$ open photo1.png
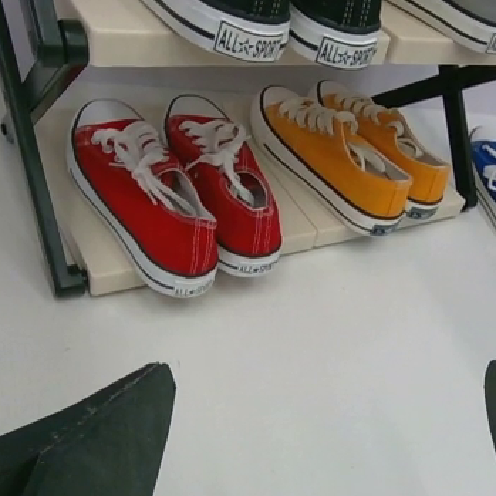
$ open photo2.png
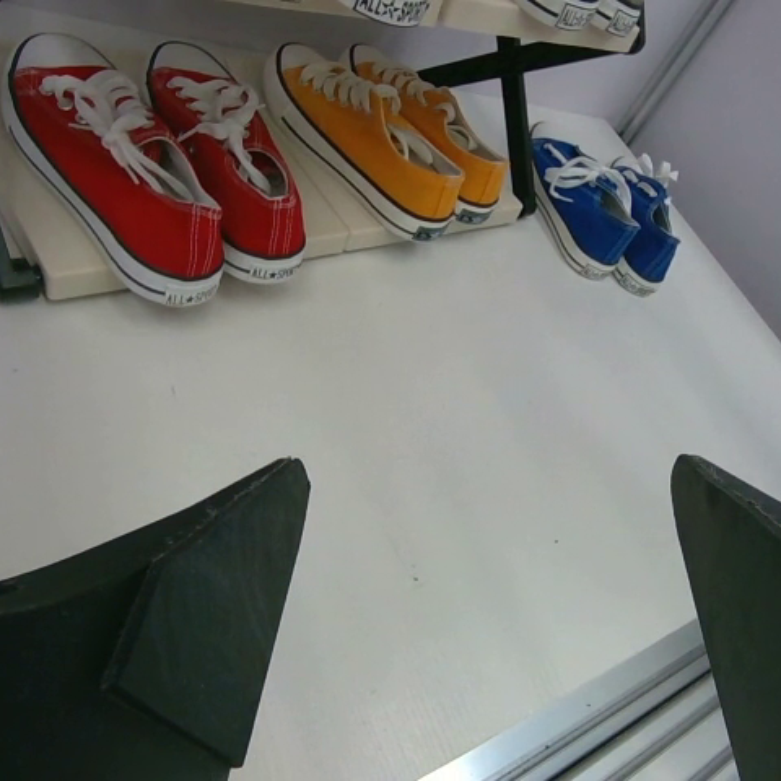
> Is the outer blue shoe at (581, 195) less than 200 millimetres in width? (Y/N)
Y.
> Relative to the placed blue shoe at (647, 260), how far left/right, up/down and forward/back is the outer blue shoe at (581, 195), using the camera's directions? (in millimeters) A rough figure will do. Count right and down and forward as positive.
[-74, -73, -2]
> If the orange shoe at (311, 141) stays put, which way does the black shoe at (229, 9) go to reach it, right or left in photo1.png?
right
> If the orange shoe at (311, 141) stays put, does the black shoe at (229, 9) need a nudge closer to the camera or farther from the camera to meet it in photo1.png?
farther
